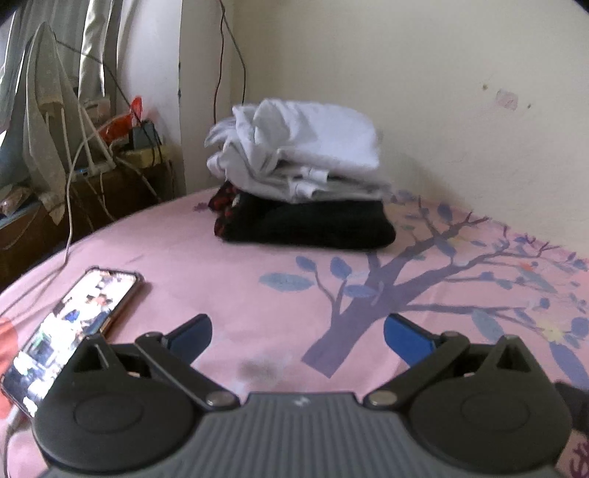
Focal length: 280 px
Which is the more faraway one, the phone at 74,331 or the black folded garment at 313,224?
the black folded garment

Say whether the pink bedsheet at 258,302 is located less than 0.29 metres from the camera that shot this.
yes

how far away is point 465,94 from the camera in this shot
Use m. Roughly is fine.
0.34 metres

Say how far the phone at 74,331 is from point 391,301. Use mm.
267 millimetres

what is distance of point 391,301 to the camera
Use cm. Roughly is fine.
23 centimetres

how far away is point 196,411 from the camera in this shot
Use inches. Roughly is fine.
2 inches

